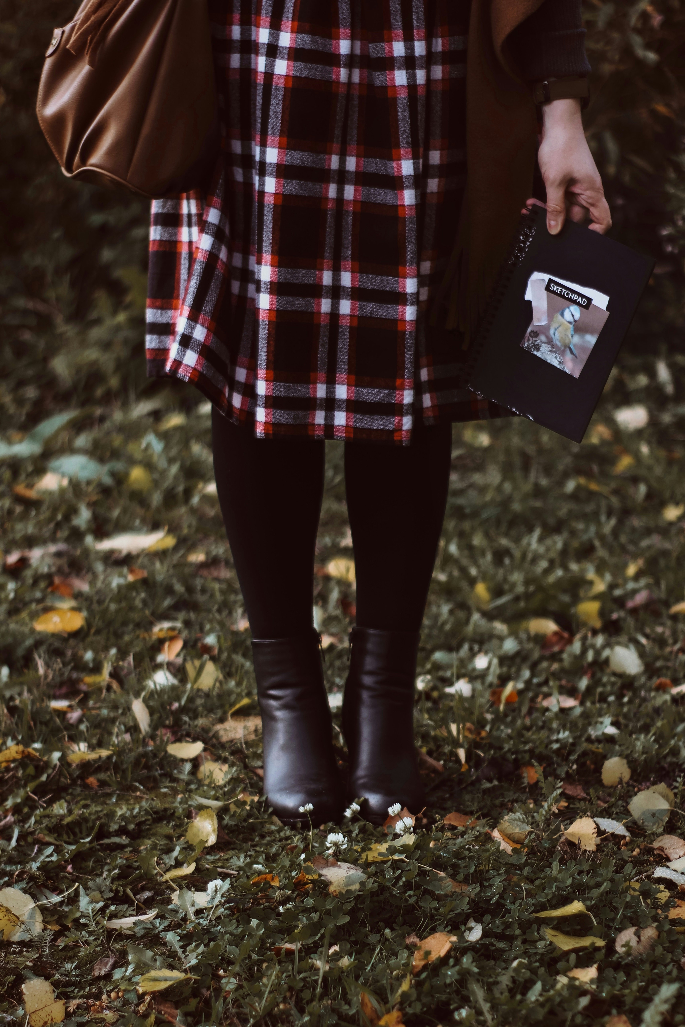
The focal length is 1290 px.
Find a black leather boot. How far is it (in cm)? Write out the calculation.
Pixel: (381, 722)
Edges: (379, 632), (381, 823)
Size in the image = sqrt((381 - 379)**2 + (823 - 632)**2) = 191 px
True size ~ 20.8 cm
Distance from the camera = focal length * true size / size in the image = 1290 * 20.8 / 191 = 140.5 cm
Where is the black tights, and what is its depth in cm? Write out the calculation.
Pixel: (294, 511)
Edges: (222, 511), (440, 532)
Size in the image = sqrt((440 - 222)**2 + (532 - 511)**2) = 219 px
True size ~ 23.1 cm
Distance from the camera = focal length * true size / size in the image = 1290 * 23.1 / 219 = 136.1 cm
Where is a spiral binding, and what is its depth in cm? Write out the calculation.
Pixel: (504, 282)
Edges: (467, 381), (535, 204)
Size in the image = sqrt((535 - 467)**2 + (381 - 204)**2) = 190 px
True size ~ 18.7 cm
Distance from the camera = focal length * true size / size in the image = 1290 * 18.7 / 190 = 127.0 cm
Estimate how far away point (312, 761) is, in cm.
137.4
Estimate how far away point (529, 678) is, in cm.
167.6
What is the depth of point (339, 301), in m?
1.28
